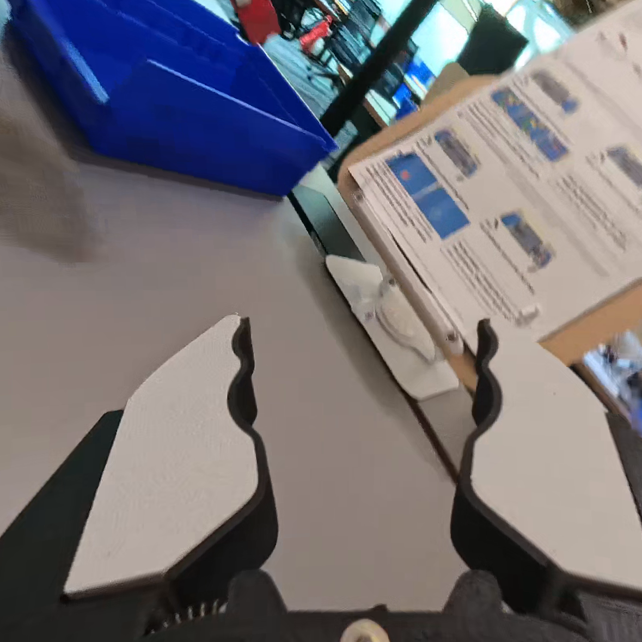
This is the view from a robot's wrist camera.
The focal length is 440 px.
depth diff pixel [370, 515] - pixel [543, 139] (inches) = -5
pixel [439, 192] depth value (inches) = 19
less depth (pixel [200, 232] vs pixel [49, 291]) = pixel [49, 291]
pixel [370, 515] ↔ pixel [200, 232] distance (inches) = 12
